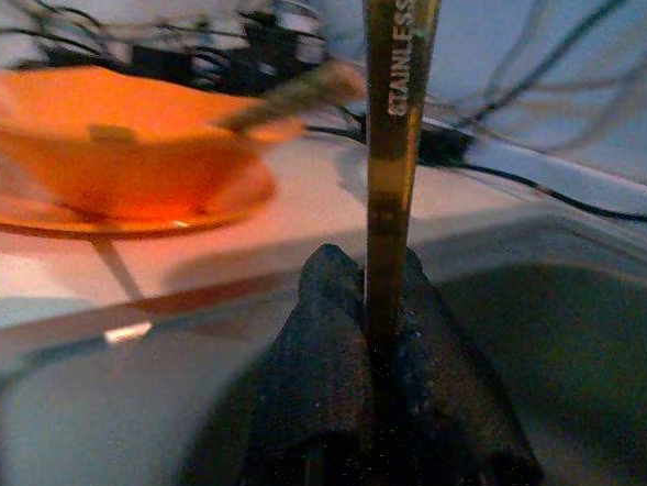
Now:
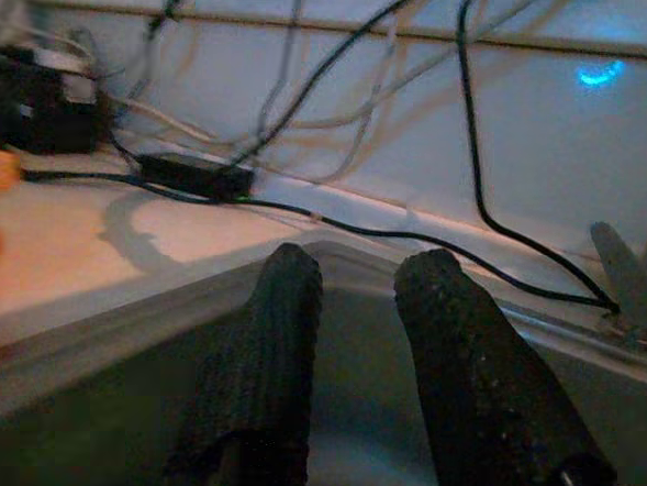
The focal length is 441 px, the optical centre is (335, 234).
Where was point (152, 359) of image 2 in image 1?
hidden
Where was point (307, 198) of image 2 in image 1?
[533, 168]
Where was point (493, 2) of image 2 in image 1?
out of view
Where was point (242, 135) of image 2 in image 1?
[465, 99]
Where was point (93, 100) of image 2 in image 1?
[322, 60]
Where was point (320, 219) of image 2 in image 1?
[546, 192]
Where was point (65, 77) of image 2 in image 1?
[300, 38]
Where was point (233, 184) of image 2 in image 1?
[450, 148]
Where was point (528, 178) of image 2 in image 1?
out of view
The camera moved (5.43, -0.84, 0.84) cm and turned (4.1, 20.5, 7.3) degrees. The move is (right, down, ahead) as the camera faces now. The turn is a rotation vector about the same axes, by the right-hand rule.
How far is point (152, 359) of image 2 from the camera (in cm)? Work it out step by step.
In image 1: hidden, so can't triangulate
Estimated depth ≈ 23.8 cm
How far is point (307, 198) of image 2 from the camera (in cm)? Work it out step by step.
In image 1: (533, 168)
Lens distortion: small
With the camera's turn undone = (533, 168) rotated by (-4.1, -20.5, -7.3) degrees = (356, 192)
Parallax in x = 356 − 307 = 49 px
Pixels from centre = 356 − 335 = 21 px
Depth = (focal length × move right − pixels from centre × move ahead) ÷ parallax = (441 × 5.43 − 21 × 0.84) ÷ 49 = (2394.63 − 17.64) ÷ 49 = 2376.99 ÷ 49 = 48.5 cm
